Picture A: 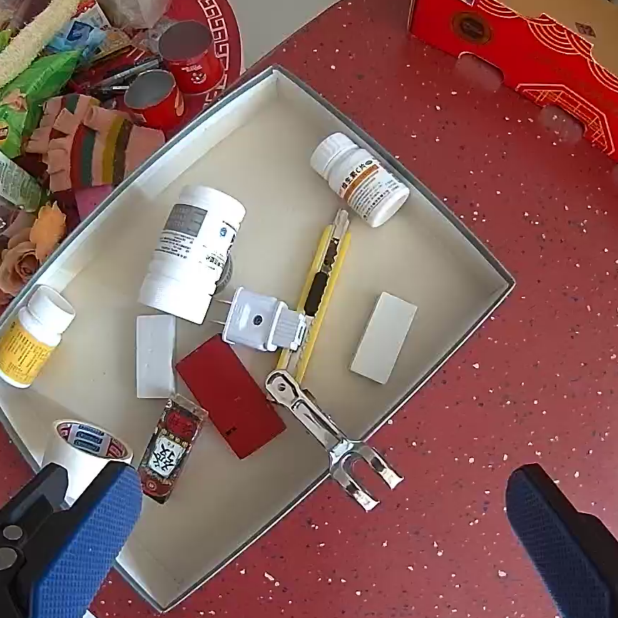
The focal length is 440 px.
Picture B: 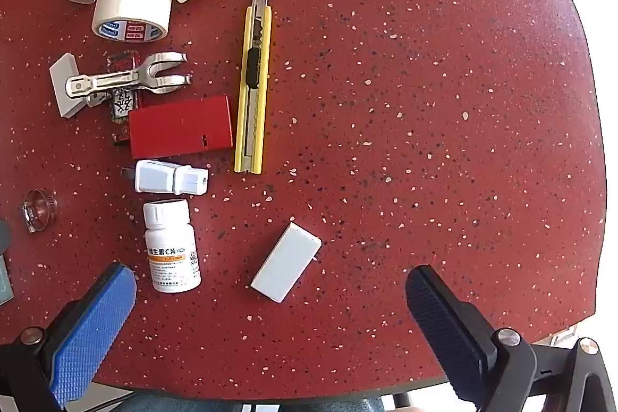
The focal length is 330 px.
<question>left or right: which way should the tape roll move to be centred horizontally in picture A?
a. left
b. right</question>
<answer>b</answer>
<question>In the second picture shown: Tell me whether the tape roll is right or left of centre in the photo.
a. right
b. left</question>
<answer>b</answer>
